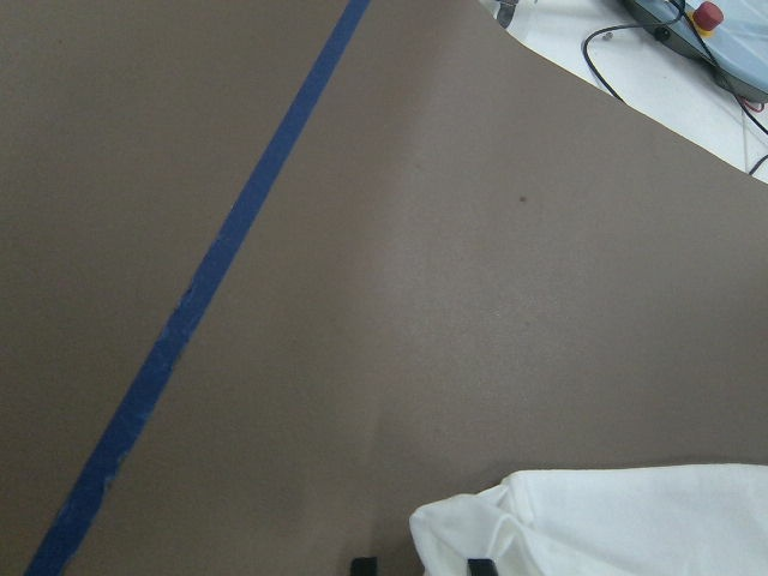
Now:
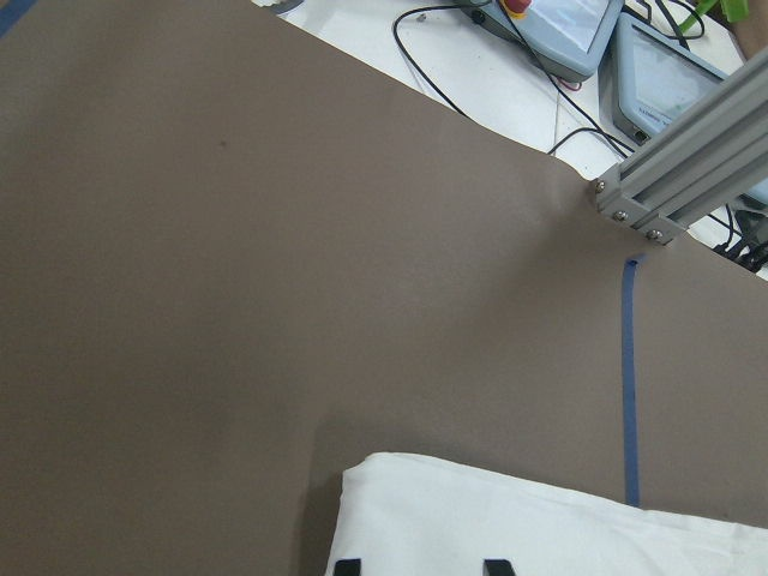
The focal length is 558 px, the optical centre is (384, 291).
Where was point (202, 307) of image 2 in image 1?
[536, 376]
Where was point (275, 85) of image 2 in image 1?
[553, 130]
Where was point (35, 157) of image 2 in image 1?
[371, 217]
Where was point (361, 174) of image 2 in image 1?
[643, 225]
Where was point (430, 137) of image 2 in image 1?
[694, 181]
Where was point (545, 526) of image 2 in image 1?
out of view
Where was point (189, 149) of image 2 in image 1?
[494, 203]
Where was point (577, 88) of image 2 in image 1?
[760, 109]
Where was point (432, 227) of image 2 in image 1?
[714, 282]
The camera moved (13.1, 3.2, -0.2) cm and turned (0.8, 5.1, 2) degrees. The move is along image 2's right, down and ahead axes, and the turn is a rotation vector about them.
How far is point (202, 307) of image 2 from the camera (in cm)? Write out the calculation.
In image 1: (536, 376)
Lens distortion: small
Without the rotation = (536, 376) rotated by (-0.8, -5.1, -2) degrees = (487, 378)
Parallax in x = 487 - 202 = 285 px
Pixels from centre = 487 - 384 = 103 px
Depth = (focal length × move right - pixels from centre × move ahead) / parallax = (558 × 13.1 - 103 × (-0.2)) / 285 = (7309.8 - (-20.6)) / 285 = 7330.4 / 285 = 25.7 cm
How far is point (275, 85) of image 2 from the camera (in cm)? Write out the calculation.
In image 1: (553, 130)
Lens distortion: small
Without the rotation = (553, 130) rotated by (-0.8, -5.1, -2) degrees = (494, 137)
Parallax in x = 494 - 275 = 219 px
Pixels from centre = 494 - 384 = 110 px
Depth = (focal length × move right - pixels from centre × move ahead) / parallax = (558 × 13.1 - 110 × (-0.2)) / 219 = (7309.8 - (-22)) / 219 = 7331.8 / 219 = 33.5 cm
